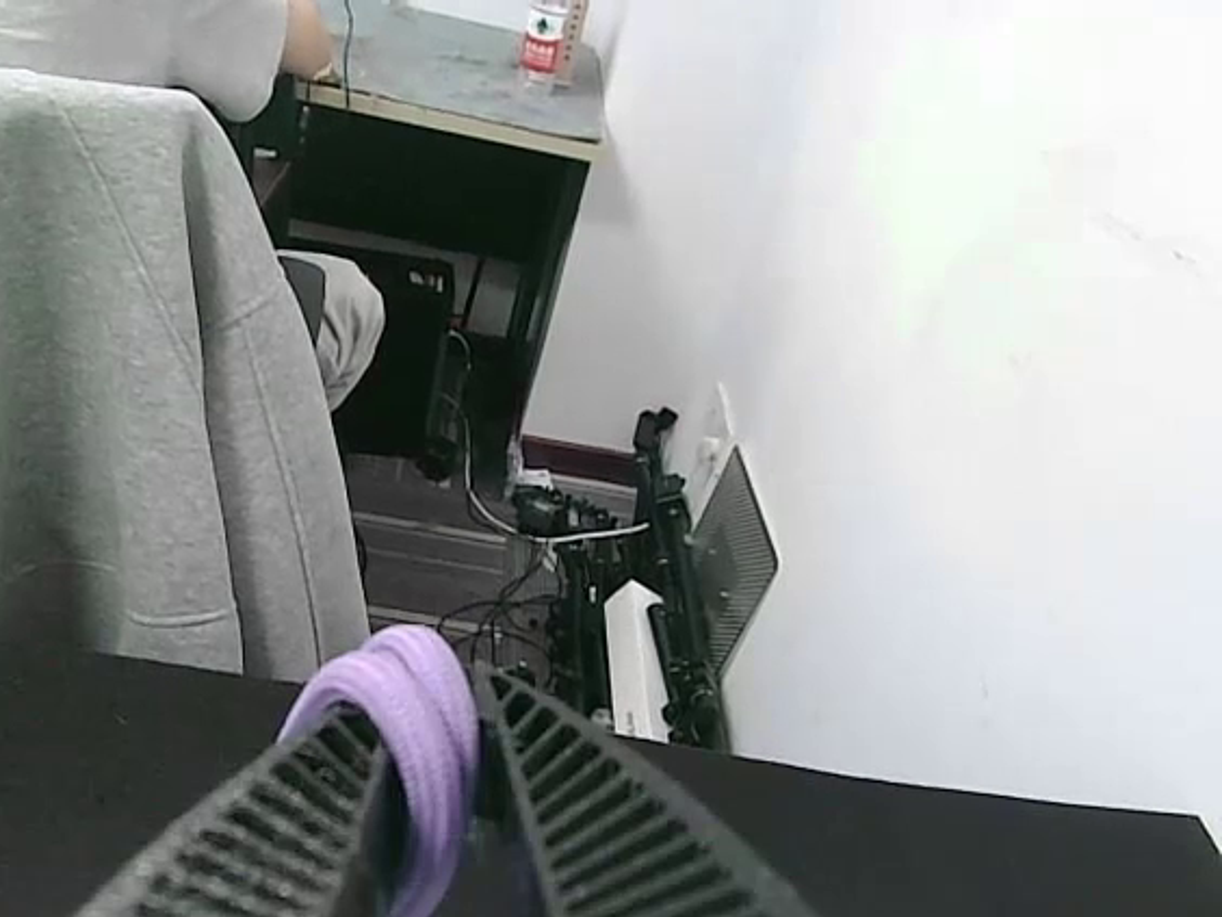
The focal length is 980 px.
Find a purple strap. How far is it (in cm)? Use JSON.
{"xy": [406, 681], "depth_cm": 12.4}
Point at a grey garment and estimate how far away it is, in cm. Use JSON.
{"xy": [87, 445], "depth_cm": 61.8}
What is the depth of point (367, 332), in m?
1.117
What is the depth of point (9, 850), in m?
0.419
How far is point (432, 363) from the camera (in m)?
1.681
